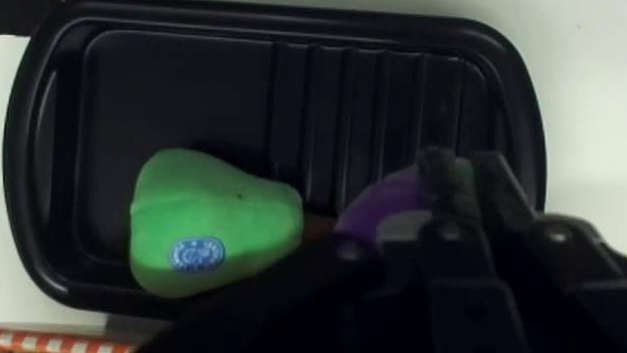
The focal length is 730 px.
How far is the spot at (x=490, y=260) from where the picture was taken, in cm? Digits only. 12.1
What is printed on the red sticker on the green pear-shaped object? The sticker on the green pear-shaped object is blue, not red, and its print is too blurry to read.
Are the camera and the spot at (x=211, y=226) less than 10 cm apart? No.
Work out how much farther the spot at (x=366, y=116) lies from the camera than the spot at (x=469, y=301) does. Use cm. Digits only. 25.6
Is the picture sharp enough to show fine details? No, the picture is rather soft and blurry, so fine details are hard to make out.
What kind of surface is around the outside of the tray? A plain white surface
